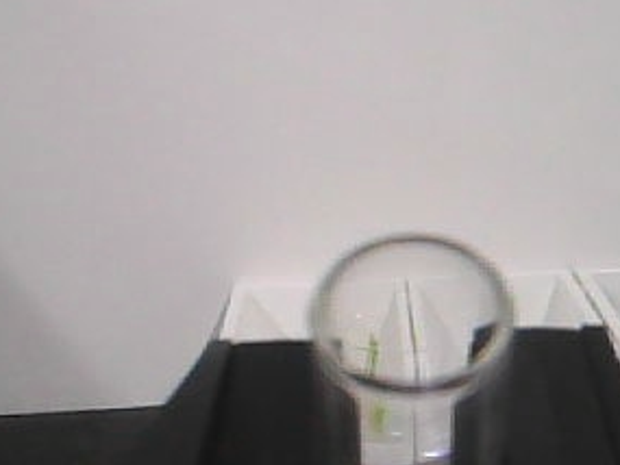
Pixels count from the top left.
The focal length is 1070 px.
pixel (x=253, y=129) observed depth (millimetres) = 943
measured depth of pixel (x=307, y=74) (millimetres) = 929
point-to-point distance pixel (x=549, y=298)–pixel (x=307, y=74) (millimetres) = 299
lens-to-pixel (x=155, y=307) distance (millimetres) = 988
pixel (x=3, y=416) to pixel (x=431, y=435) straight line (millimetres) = 974
